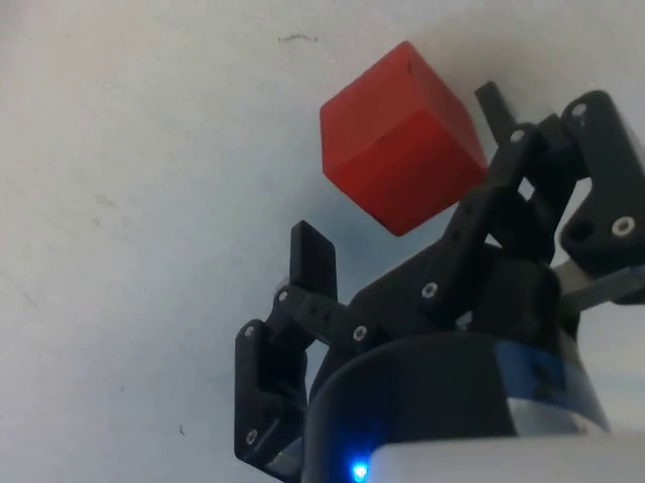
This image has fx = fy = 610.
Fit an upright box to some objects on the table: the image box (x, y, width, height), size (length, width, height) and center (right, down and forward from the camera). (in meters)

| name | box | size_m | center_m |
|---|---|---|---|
| red cube | [320, 41, 167, 194] | [0.049, 0.049, 0.050] | [0.033, -0.045, 0.258] |

